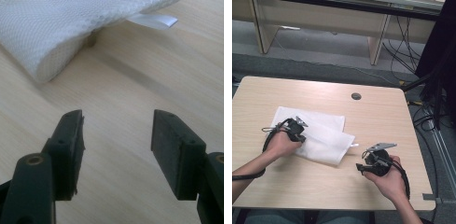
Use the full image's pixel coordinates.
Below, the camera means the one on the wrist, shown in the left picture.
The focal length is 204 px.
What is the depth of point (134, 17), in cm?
18.4
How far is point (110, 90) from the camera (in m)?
0.172
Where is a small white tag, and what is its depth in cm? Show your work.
Pixel: (154, 20)
Edges: (127, 18), (173, 23)
Apparent size = √((173 − 127)² + (23 − 18)²) = 46 px
Real size ≈ 4.1 cm
Distance = focal length × real size ÷ apparent size = 204 × 4.1 ÷ 46 = 18.2 cm
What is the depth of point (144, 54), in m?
0.181
